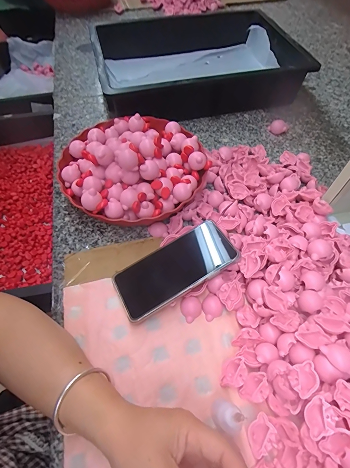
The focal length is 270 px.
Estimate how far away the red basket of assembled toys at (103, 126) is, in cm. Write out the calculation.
Endpoints: (56, 171), (207, 171)
Physical span ~ 24.8 cm
Span in pixels = 207 - 56 = 151 px
Distance from the camera = focal length * physical span / span in pixels = 270 * 24.8 / 151 = 44.3 cm
